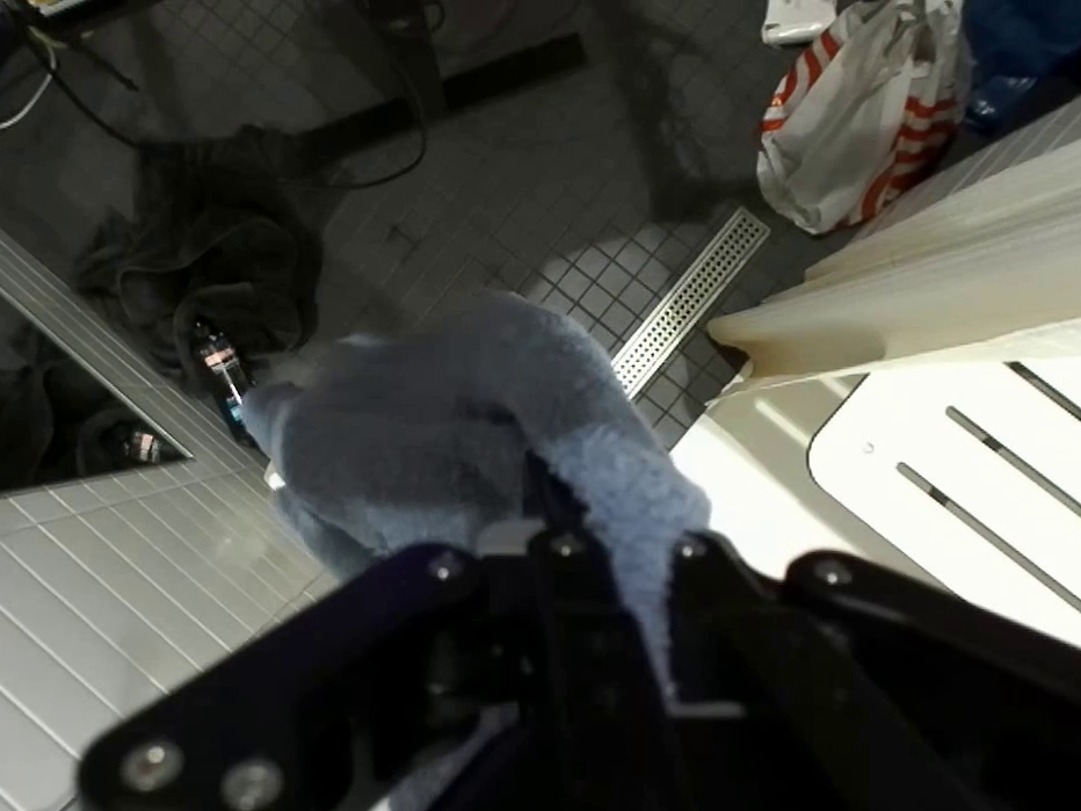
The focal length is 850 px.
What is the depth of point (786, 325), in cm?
121.9
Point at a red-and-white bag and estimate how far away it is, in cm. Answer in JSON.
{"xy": [865, 108], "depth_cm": 138.7}
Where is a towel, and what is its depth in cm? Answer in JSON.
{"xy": [401, 439], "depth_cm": 19.9}
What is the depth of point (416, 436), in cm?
19.7
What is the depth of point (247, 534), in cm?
125.5
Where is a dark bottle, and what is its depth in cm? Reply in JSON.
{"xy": [216, 352], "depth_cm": 158.3}
